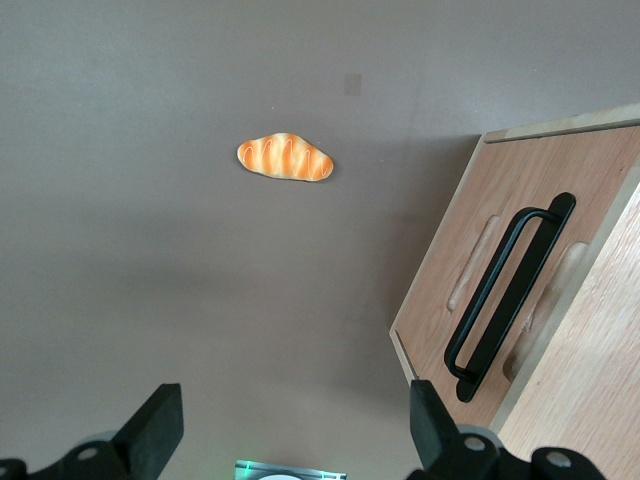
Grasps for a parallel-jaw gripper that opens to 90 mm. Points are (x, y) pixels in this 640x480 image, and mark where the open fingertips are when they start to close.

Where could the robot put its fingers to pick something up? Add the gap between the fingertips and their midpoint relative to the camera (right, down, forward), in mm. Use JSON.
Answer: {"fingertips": [[284, 185], [287, 127]], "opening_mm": 81, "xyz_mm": [-53, -128, 559]}

